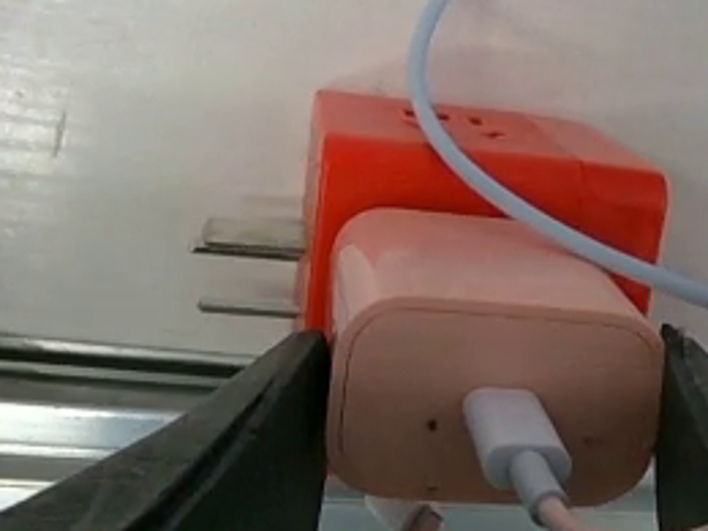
Q: How far away from the viewer does the pink plug block at pixel x=494, y=377 sit? Use inches. Number only.
A: 5.2
Q: Checking: how far is the orange adapter at pixel x=494, y=170 from my camera right now? Use inches. Number only.
A: 6.9
Q: Need to know if the spot at x=428, y=292 is further from the camera than the spot at x=358, y=99.
A: no
